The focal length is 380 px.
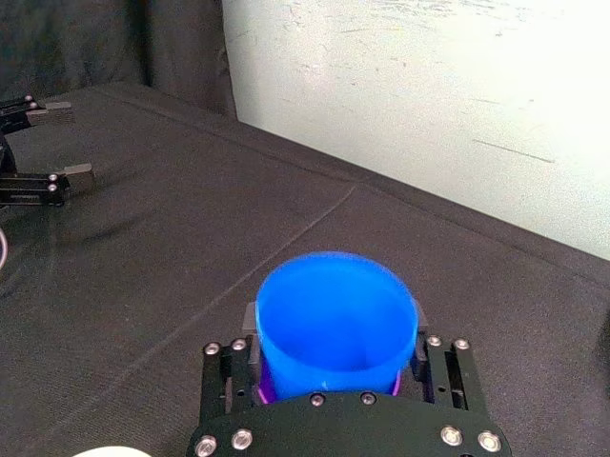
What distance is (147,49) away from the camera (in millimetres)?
740

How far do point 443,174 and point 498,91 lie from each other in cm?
17.0

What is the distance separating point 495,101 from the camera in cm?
56.0

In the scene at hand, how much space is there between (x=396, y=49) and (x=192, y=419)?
62.1cm

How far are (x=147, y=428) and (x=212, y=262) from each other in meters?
0.144

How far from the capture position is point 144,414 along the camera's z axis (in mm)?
230

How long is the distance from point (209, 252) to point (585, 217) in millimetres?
550

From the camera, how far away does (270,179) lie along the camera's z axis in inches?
17.27

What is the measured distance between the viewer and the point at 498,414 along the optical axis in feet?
0.743

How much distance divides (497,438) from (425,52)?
615 mm

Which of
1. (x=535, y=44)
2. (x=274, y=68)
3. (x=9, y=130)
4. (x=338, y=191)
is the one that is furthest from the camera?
(x=274, y=68)

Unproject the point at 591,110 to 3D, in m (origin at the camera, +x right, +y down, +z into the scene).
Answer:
(0.371, -0.163, 0.488)

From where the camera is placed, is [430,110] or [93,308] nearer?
[93,308]

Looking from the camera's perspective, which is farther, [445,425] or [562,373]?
[562,373]

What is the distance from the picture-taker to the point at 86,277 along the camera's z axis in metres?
0.320

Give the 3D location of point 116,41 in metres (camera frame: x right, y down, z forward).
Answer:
(-0.354, -0.357, 0.686)

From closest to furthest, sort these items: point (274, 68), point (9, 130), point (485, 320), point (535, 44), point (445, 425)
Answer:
1. point (445, 425)
2. point (485, 320)
3. point (9, 130)
4. point (535, 44)
5. point (274, 68)

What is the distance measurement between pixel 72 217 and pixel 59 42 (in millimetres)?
430

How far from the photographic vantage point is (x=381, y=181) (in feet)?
1.401

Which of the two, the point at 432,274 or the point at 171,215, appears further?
the point at 171,215

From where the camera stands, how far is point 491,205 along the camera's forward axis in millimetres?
648

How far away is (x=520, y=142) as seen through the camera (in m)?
0.565

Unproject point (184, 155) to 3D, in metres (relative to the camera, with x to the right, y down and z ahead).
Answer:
(-0.162, -0.103, 0.489)
